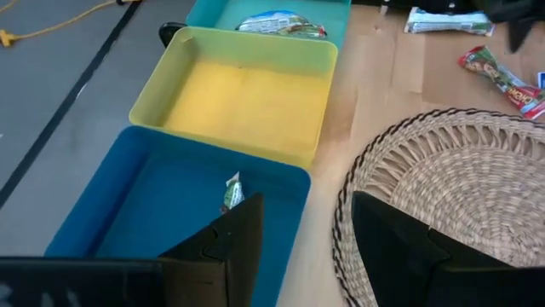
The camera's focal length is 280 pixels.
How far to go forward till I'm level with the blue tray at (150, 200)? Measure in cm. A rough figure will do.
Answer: About 24cm
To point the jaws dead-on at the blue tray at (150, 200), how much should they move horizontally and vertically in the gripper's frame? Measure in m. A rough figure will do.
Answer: Left: 0.18m, down: 0.13m
